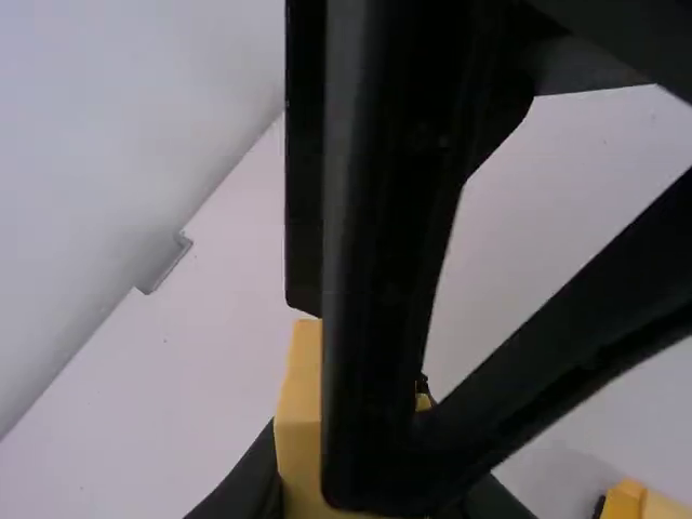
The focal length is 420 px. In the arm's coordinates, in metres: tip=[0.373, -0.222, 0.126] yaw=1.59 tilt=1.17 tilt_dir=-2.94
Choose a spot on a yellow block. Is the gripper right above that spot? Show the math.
Yellow block: pixel (297, 427)
Where the gripper would land: (357, 416)
Offset right in the picture ≈ 0.006 m (measured in the arm's xy plane; from this camera angle, the point appears left of the landing spot)
Offset up in the picture ≈ -0.013 m
Picture right, in the arm's axes = (cos(yaw), sin(yaw)) = (cos(1.59), sin(1.59)) = (-0.019, 1.000)
Picture up, in the arm's axes = (-sin(yaw), cos(yaw)) = (-1.000, -0.019)
Move = offset right × picture right + offset up × picture up = 0.006 × (-0.019, 1.000) + (-0.013) × (-1.000, -0.019) = (0.013, 0.006) m
Target = tip + move = (0.373, -0.222) + (0.013, 0.006) = (0.386, -0.216) m
Distance to move = √(0.013² + 0.006²) = 0.014 m
Lined up (within 0.02 m)? 0.014 < 0.02, so yes
